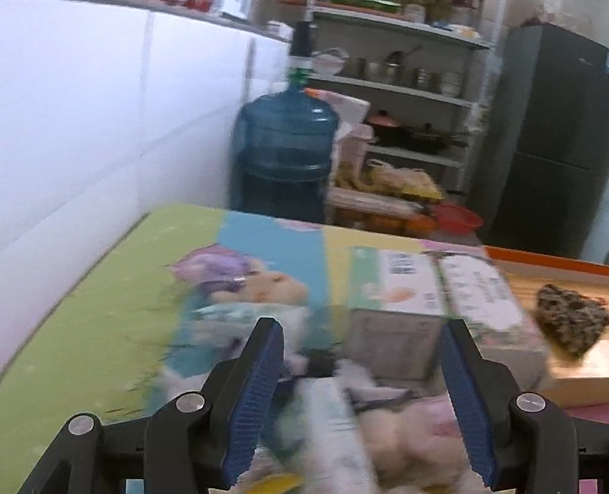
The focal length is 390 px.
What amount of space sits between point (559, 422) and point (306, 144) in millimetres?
1004

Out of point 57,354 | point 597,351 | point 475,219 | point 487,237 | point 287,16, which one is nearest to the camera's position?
point 57,354

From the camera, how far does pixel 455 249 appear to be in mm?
501

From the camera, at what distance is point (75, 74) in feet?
0.96

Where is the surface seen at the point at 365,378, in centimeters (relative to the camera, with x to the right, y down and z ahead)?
(3.9, 8.9, 25.1)

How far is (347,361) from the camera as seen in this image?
26.5 cm

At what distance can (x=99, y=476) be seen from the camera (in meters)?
0.06

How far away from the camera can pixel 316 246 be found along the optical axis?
18.13 inches

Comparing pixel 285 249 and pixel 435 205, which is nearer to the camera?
pixel 285 249

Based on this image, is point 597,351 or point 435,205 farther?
point 435,205

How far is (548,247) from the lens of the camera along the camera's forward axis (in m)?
2.01

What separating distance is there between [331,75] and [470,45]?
32.82 inches

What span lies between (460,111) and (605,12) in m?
1.39

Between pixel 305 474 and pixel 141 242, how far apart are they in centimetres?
33.7

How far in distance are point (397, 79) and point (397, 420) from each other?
6.884ft

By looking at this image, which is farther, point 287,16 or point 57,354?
point 287,16

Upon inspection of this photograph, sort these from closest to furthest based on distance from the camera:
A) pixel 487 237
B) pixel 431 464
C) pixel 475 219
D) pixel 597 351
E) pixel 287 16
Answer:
1. pixel 431 464
2. pixel 597 351
3. pixel 475 219
4. pixel 287 16
5. pixel 487 237

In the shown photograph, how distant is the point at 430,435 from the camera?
0.597 ft

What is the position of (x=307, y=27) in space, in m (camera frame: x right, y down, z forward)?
(-0.010, -0.572, 0.902)

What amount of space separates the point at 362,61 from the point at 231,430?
7.144 ft

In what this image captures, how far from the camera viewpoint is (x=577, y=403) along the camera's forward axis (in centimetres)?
24.3

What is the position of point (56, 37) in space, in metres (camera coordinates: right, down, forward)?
(-0.223, -0.171, 0.246)

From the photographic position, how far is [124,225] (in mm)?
461
